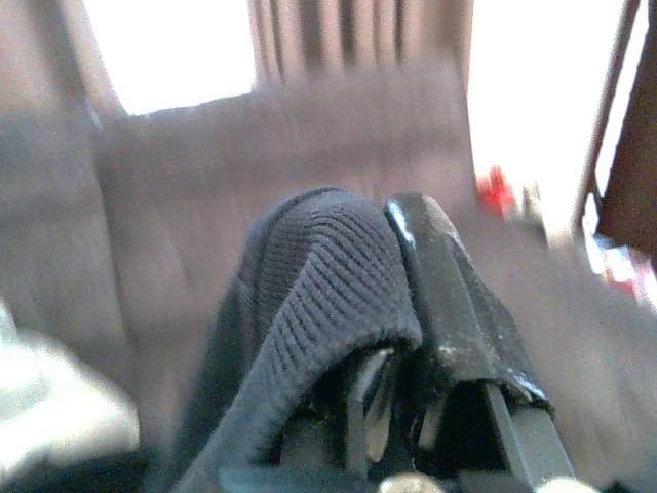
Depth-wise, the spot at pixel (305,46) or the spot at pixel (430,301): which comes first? the spot at pixel (430,301)
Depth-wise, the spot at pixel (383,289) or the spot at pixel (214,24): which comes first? the spot at pixel (383,289)
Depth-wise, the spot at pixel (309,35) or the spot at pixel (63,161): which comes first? the spot at pixel (63,161)
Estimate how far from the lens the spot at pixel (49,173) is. 81.4 centimeters
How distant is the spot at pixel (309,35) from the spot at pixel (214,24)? 23.4 centimeters
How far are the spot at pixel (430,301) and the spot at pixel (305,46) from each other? 112.5 centimeters
